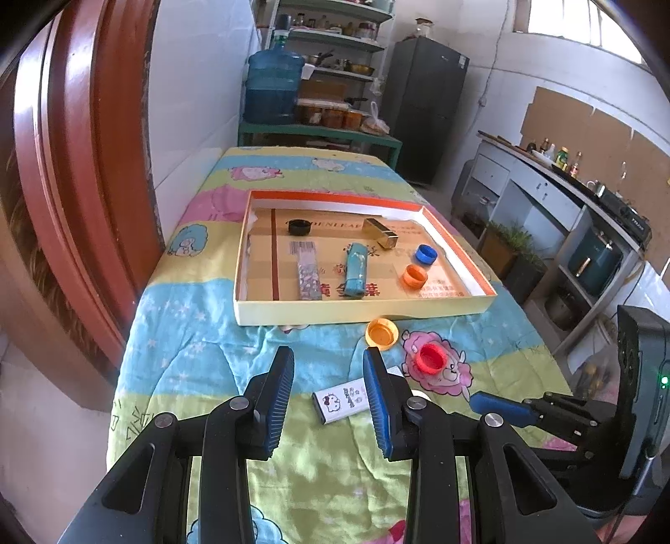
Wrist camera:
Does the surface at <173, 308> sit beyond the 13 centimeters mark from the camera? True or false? true
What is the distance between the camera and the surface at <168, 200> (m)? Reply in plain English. In camera coordinates, the surface at <168, 200> has a depth of 0.290 meters.
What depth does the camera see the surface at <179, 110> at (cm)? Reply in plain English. From the lens, the surface at <179, 110> is about 26.2 centimeters away.
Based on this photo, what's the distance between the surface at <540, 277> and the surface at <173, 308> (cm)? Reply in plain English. In the real scene, the surface at <540, 277> and the surface at <173, 308> are separated by 144.7 centimeters, point to point.
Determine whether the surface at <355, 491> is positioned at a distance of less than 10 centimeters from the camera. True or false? false
